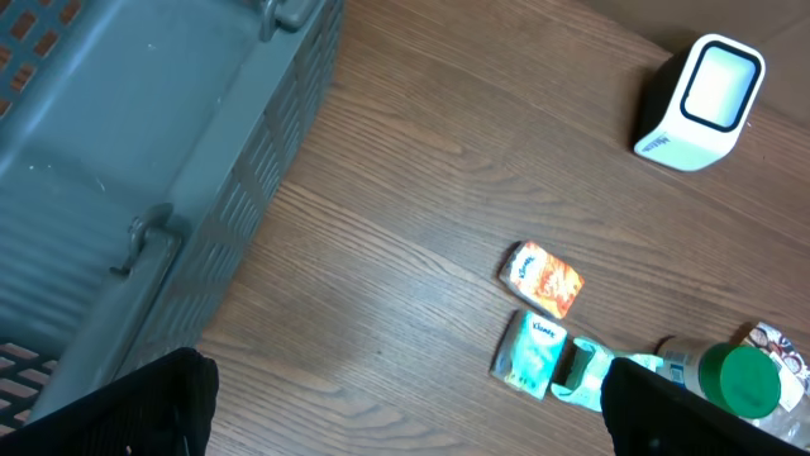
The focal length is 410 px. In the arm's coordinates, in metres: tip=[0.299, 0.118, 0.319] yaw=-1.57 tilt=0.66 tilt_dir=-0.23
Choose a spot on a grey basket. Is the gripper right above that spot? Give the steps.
Grey basket: pixel (161, 90)
Spot straight below the gripper: (348, 319)
Gap right in the picture ≈ -0.188 m
Gap up in the picture ≈ 0.216 m
Picture right, in the arm's axes = (cos(yaw), sin(yaw)) = (cos(-1.57), sin(-1.57)) = (0.001, -1.000)
Picture up, in the arm's axes = (-sin(yaw), cos(yaw)) = (1.000, 0.001)
Move = gap right * picture right + gap up * picture up = -0.188 * (0.001, -1.000) + 0.216 * (1.000, 0.001) = (0.216, 0.188) m
Goal = tip + move = (0.299, 0.118) + (0.216, 0.188) = (0.515, 0.306) m
Length of the move = sqrt(0.216^2 + 0.188^2) = 0.286 m
Lined up (within 0.02 m)? 0.286 >= 0.02, so no
